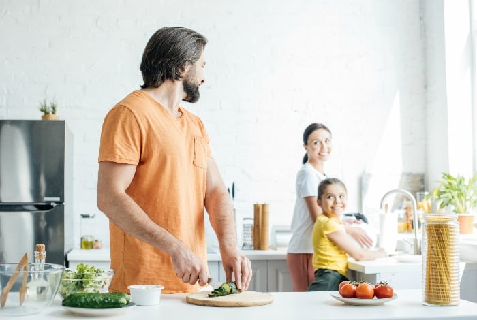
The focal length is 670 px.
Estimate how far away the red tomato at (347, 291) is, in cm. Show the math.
Endpoints: (339, 290), (356, 290)
Actual size ~ 4.9 cm
Size in pixels = 356 - 339 = 17 px
Depth = focal length * actual size / size in pixels = 670 * 4.9 / 17 = 193.1 cm
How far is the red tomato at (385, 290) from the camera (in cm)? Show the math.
Endpoints: (374, 289), (393, 289)
Actual size ~ 5.6 cm
Size in pixels = 393 - 374 = 19 px
Depth = focal length * actual size / size in pixels = 670 * 5.6 / 19 = 197.5 cm
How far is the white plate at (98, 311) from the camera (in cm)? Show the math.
Endpoints: (63, 309), (135, 305)
Actual size ~ 18.5 cm
Size in pixels = sqrt((135 - 63)**2 + (309 - 305)**2) = 72 px
Depth = focal length * actual size / size in pixels = 670 * 18.5 / 72 = 172.2 cm
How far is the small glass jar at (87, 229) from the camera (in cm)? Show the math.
Endpoints: (87, 213), (87, 249)
Actual size ~ 23.4 cm
Size in pixels = 249 - 213 = 36 px
Depth = focal length * actual size / size in pixels = 670 * 23.4 / 36 = 435.5 cm
